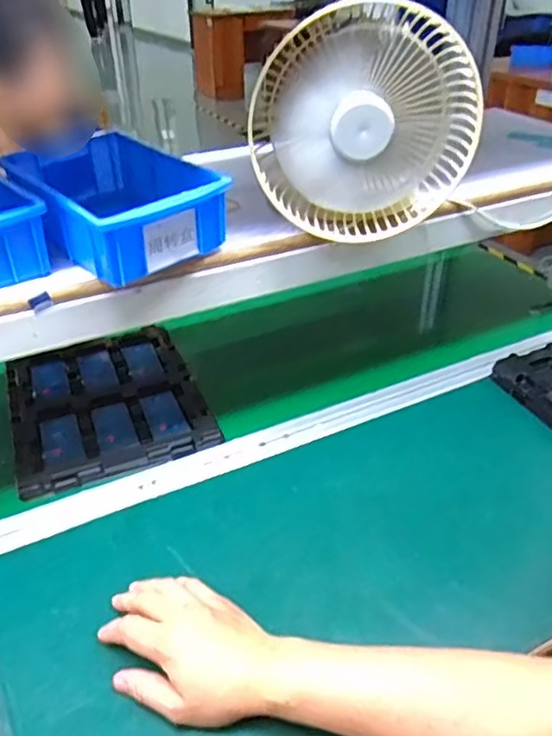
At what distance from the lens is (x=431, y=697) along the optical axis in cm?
40.5

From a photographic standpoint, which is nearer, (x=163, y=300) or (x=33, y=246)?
(x=33, y=246)

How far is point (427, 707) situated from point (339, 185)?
42.5 centimetres

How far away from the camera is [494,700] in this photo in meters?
0.39

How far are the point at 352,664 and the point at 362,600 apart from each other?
0.342 feet

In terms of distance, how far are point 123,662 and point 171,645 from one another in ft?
0.19

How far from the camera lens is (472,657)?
42.2cm

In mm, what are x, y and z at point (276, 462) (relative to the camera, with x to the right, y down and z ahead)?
(1, 102, 674)

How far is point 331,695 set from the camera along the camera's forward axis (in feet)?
1.38

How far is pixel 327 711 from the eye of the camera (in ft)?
1.37

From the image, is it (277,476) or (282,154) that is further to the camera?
(277,476)

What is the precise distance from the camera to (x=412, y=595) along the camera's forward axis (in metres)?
0.54

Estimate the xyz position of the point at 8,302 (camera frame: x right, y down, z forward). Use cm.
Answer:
(-21.7, -5.3, 50.1)

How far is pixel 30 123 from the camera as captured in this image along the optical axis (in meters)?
1.13

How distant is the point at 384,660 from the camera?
43.3 cm

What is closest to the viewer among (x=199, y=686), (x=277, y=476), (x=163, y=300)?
(x=199, y=686)

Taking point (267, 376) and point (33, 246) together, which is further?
point (267, 376)

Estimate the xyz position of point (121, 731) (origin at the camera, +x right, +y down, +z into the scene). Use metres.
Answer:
(-0.110, 0.259, 0.443)

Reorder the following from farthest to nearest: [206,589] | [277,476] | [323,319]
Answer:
[323,319] → [277,476] → [206,589]

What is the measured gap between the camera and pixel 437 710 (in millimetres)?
399

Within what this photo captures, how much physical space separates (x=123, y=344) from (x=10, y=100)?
561 mm

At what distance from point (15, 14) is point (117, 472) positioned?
0.81 metres

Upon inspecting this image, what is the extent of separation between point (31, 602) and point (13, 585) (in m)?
0.03
